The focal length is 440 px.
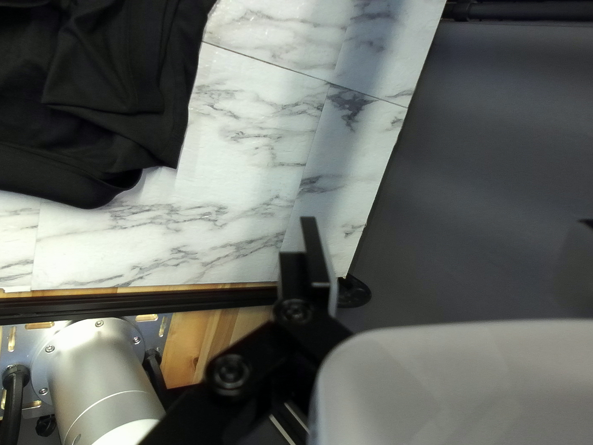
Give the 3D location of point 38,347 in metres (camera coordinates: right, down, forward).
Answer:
(-0.276, 0.134, 0.444)

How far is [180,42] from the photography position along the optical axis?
1.314 feet

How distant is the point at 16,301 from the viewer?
0.411m

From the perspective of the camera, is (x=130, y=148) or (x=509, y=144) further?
(x=509, y=144)

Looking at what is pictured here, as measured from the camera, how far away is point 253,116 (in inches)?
19.52

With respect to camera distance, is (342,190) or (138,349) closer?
(138,349)

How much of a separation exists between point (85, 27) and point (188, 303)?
32.5 centimetres

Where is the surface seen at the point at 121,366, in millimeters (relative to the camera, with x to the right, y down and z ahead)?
(-170, 140, 410)

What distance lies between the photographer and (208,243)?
52.7 cm

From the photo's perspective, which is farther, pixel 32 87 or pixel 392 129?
pixel 392 129

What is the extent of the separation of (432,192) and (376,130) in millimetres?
118

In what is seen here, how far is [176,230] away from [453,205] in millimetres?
372

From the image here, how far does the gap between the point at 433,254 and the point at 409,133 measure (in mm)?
179

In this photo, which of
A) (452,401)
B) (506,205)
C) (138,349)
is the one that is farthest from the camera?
(506,205)

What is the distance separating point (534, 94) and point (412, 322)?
341 millimetres

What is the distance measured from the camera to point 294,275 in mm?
122

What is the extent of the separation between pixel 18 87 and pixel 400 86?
47.0cm

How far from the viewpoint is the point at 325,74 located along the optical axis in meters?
0.535

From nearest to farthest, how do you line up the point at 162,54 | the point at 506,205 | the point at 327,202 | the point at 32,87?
the point at 32,87, the point at 162,54, the point at 506,205, the point at 327,202

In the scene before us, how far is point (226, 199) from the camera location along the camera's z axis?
0.517 meters

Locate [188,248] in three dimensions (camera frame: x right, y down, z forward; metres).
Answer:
(-0.130, 0.031, 0.511)

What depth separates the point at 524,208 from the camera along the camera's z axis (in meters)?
0.545

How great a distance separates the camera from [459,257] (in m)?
0.605
